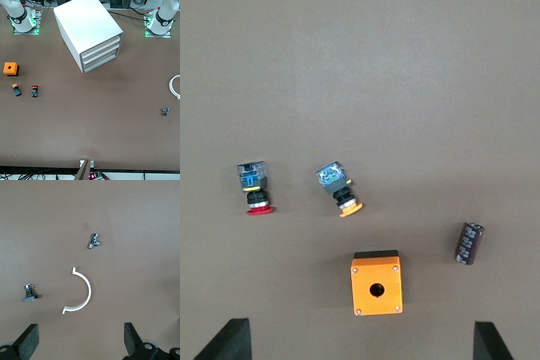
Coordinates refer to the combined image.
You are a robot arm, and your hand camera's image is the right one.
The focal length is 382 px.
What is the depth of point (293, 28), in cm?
54.5
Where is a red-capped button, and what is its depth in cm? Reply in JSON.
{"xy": [254, 189], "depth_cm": 55.6}
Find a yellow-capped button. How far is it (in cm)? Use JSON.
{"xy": [339, 187], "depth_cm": 56.8}
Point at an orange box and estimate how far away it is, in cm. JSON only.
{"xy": [377, 285], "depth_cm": 57.2}
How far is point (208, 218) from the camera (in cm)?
59.7
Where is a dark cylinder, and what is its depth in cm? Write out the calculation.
Pixel: (469, 243)
Edge pixels: (462, 264), (475, 223)
Size in the image = sqrt((475 - 462)^2 + (264 - 223)^2) = 43 px
Real size: about 6.7 cm
Depth = focal length * real size / size in the image = 382 * 6.7 / 43 = 59.5 cm
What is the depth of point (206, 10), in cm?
53.8
